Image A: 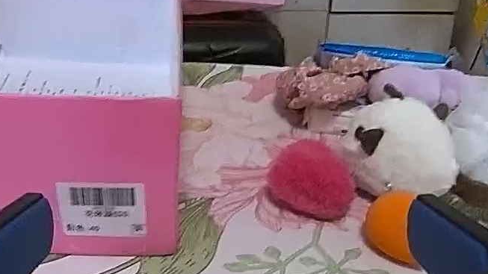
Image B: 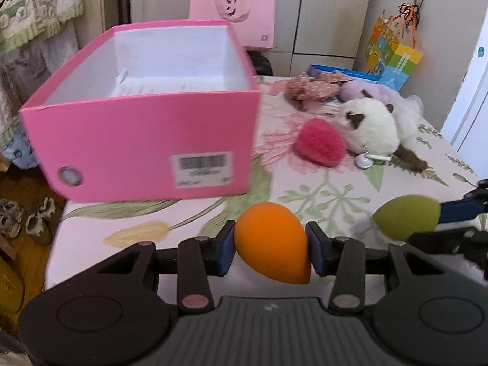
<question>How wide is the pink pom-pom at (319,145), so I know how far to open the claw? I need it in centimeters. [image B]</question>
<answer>About 6.1 cm</answer>
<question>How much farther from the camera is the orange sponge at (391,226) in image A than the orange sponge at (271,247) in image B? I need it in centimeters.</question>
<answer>19.6 cm</answer>
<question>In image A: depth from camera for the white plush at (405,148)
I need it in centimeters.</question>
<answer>About 35.9 cm</answer>
